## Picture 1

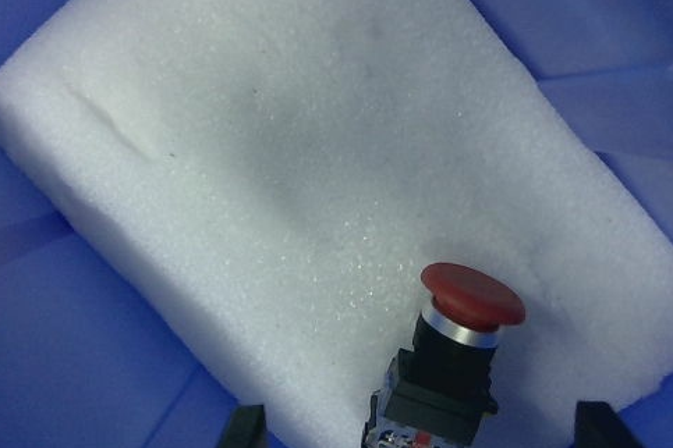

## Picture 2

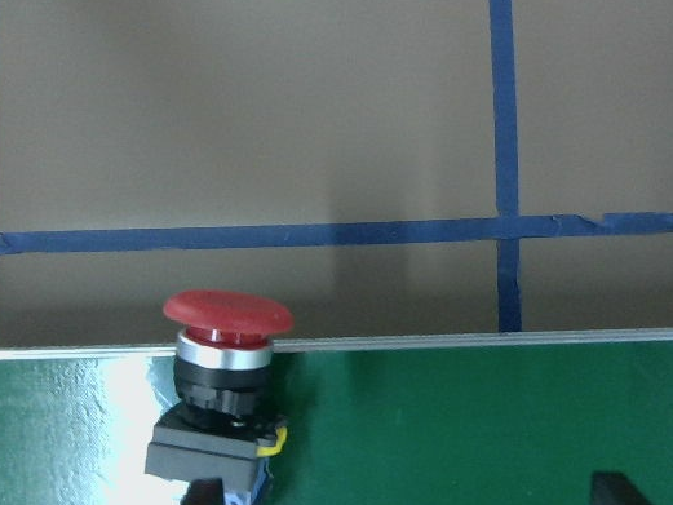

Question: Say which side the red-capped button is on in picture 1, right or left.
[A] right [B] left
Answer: [A] right

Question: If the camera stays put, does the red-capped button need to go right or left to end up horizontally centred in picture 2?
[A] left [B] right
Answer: [B] right

